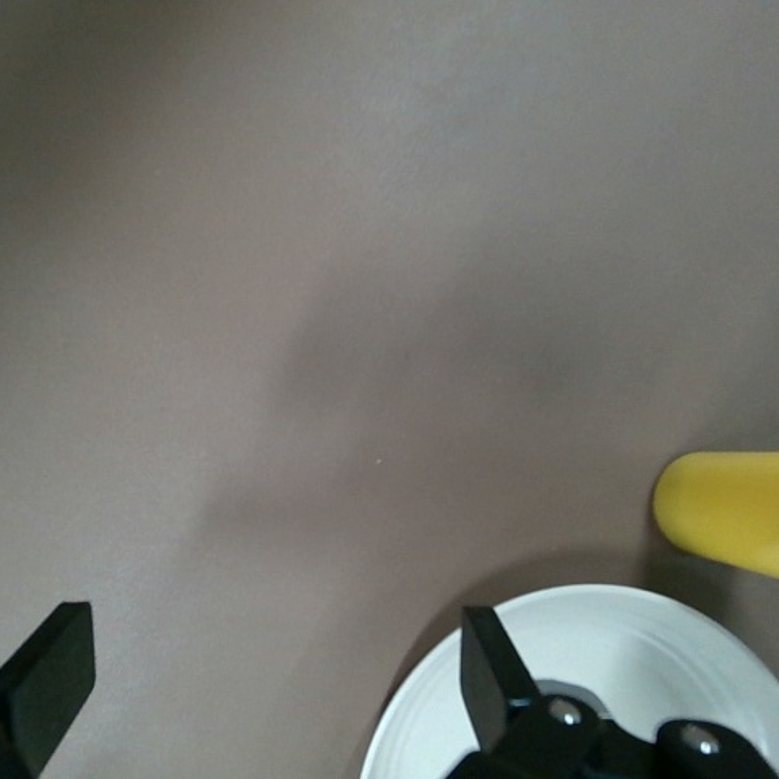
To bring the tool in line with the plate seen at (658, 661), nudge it right.
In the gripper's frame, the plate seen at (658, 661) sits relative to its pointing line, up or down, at 7 centimetres down.
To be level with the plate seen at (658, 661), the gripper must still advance 10 centimetres.
